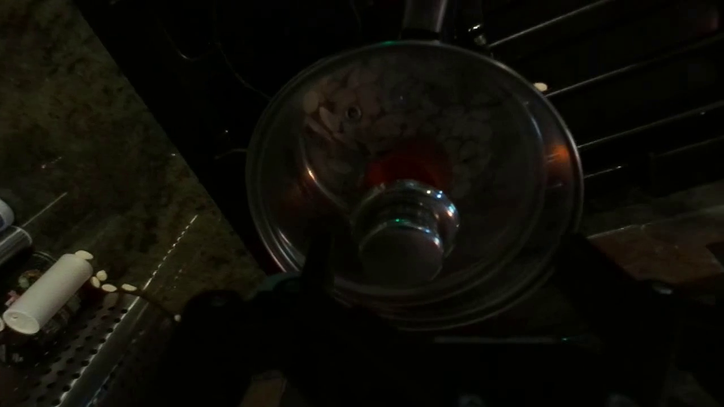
Operator: Please report the distance between the lens and the lid seen at (398, 156). Give it in m. Digits only.
Robot: 0.292
Operator: I need the width of the shiny round knob seen at (405, 222). Give it in m. Digits only.
Robot: 0.055
Operator: Straight-line distance, the lid seen at (398, 156) to the shiny round knob seen at (405, 222), in m? Digits only.
Robot: 0.099
